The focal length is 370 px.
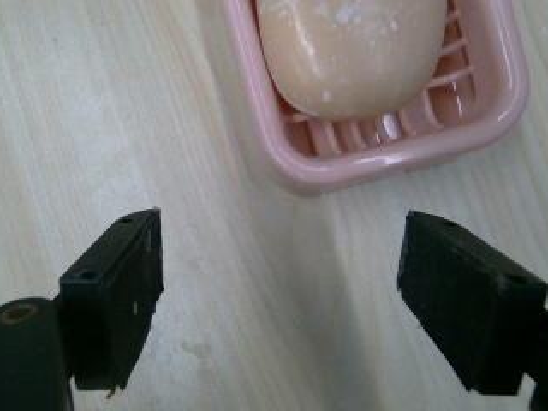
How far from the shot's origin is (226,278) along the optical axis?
0.150 m

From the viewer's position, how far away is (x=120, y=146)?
0.151 meters

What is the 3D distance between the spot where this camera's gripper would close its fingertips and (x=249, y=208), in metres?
0.040

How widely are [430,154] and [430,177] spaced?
0.036 meters

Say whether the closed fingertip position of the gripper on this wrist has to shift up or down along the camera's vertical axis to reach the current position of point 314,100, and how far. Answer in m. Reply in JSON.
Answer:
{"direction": "up", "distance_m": 0.038}

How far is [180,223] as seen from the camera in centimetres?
15.0

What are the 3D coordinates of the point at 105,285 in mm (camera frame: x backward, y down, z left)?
(-63, 14, 29)

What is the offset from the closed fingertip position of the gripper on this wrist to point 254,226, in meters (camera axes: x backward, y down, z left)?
(-0.038, 0.002, 0.008)

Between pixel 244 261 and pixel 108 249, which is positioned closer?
pixel 108 249

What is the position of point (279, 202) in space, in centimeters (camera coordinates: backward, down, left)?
(-15.1, -0.1, -0.2)

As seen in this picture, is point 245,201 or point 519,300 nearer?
point 519,300

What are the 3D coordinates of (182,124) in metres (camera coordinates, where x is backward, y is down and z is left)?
(-0.151, -0.034, 0.038)

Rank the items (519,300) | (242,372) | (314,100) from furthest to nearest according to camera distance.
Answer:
(242,372), (314,100), (519,300)

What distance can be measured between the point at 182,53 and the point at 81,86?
45 mm

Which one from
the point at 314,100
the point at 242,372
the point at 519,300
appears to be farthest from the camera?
the point at 242,372

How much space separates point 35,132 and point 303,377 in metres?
0.151

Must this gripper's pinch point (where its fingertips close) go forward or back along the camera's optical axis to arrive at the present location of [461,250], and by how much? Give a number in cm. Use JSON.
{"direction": "back", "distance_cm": 3.7}

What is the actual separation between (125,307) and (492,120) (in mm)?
116

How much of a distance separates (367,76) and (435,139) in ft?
0.098

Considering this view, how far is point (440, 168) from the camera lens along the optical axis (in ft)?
0.497

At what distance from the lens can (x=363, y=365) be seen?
0.150 m

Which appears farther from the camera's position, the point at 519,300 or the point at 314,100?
the point at 314,100

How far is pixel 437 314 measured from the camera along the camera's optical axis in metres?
0.082

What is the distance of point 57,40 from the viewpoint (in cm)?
15.1

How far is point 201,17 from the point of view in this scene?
15.1 cm

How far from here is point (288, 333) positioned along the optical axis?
0.150 metres

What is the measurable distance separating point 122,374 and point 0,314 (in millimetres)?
25
